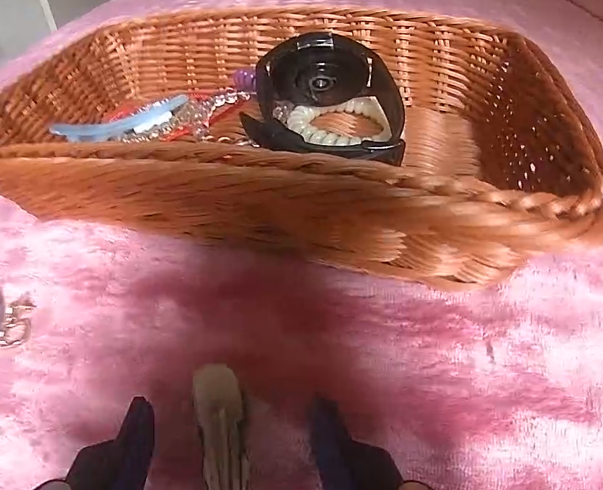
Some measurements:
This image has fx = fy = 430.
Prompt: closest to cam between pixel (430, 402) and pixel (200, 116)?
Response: Pixel (430, 402).

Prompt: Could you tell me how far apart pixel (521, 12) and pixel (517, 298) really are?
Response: 61.4 cm.

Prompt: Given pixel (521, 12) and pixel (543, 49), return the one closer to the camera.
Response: Pixel (543, 49).

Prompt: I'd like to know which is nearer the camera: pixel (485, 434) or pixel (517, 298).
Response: Pixel (485, 434).

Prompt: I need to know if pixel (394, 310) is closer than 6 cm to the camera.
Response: No.

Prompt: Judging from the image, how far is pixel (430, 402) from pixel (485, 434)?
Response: 2.0 cm.

